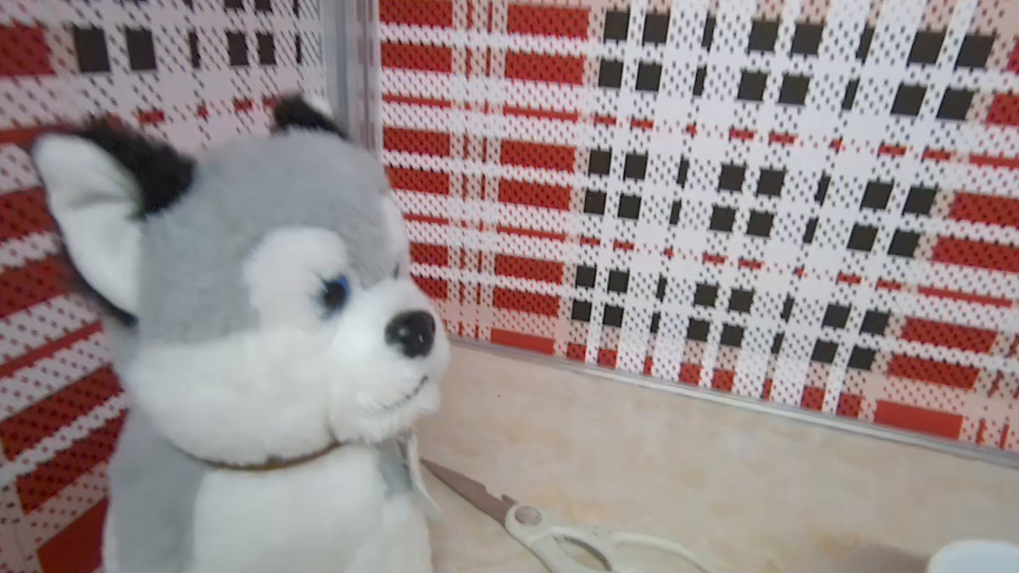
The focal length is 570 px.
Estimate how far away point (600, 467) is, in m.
0.399
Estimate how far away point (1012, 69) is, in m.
0.400
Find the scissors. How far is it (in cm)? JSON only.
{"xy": [539, 531], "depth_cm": 33.4}
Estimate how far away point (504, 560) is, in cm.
32.2
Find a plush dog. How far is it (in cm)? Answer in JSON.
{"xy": [240, 252], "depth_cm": 16.5}
